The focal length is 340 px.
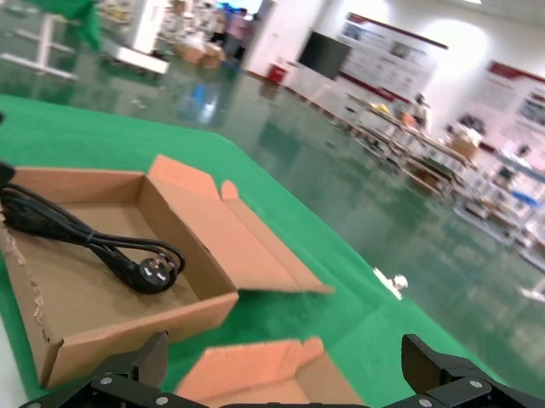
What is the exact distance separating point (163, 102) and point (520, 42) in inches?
184.84

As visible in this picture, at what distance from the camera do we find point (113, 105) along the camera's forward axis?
9.187 feet

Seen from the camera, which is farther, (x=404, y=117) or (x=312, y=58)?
(x=312, y=58)

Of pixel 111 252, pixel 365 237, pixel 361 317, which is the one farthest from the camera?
pixel 365 237

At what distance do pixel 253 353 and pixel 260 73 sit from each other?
20.881 feet

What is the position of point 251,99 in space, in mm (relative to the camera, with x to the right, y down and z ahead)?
(-338, -1585, 4985)

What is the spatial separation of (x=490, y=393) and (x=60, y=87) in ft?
10.835

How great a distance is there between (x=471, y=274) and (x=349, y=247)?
2615mm

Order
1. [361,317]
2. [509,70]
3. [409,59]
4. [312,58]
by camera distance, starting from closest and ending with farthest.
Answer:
[361,317] → [509,70] → [409,59] → [312,58]

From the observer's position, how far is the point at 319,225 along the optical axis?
2.349ft

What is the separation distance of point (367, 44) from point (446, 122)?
1920 millimetres

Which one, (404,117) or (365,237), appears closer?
(365,237)

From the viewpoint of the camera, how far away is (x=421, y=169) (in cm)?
458.5

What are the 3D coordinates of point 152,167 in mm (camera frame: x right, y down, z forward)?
(-182, -58, 499)

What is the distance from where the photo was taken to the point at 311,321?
0.452 m

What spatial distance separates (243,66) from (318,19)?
1.622 metres

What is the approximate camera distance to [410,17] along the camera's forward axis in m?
5.240

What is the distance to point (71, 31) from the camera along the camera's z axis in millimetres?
3946

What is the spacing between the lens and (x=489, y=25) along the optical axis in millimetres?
4639

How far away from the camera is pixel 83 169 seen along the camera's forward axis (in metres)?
0.422

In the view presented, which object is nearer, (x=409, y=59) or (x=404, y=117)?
(x=404, y=117)

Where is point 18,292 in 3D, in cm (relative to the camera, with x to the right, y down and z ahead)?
(-21.8, 7.4, 28.0)

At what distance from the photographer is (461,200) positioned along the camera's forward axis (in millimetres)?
4316
